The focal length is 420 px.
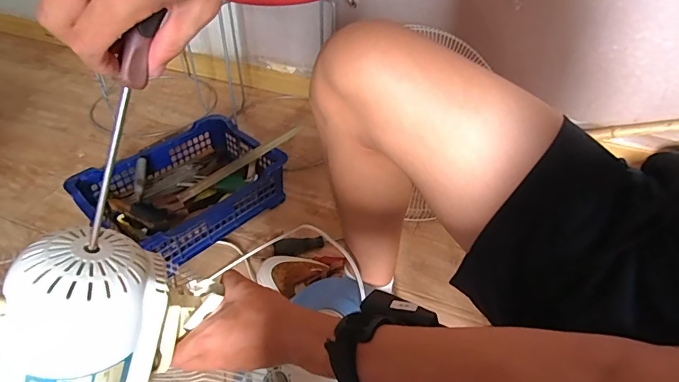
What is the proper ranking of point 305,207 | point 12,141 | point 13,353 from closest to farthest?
1. point 13,353
2. point 305,207
3. point 12,141

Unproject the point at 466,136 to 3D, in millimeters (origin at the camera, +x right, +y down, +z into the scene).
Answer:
(122, -52, 403)

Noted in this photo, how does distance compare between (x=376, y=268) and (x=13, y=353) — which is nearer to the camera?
(x=13, y=353)

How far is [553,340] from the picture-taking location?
259mm

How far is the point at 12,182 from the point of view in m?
0.97

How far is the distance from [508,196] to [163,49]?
32.4cm

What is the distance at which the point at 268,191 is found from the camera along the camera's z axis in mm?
906

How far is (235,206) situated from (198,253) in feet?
0.37

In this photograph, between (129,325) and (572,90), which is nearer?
(129,325)

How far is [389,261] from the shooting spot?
599mm

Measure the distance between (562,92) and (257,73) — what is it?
851mm

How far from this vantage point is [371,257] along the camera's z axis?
1.934ft

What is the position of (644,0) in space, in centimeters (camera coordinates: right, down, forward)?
(63.2, -39.4, 87.4)

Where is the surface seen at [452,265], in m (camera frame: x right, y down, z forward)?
(0.225, 0.148, 0.841)

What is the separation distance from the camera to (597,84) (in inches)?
39.05

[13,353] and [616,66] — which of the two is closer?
[13,353]

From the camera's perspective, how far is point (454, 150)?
0.41m

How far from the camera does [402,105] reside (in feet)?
1.32

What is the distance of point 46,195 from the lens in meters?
0.94

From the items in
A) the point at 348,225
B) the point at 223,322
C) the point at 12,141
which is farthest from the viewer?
the point at 12,141

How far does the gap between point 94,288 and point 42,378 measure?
7.8 cm

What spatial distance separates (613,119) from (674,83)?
13.3 centimetres

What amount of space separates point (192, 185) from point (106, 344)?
0.57 metres
